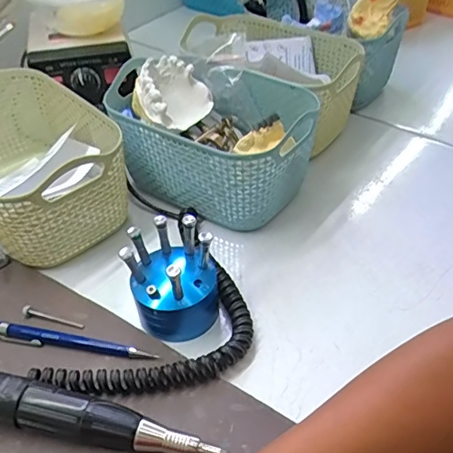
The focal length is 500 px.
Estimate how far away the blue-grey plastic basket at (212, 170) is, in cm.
44.0
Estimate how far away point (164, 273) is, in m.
0.32
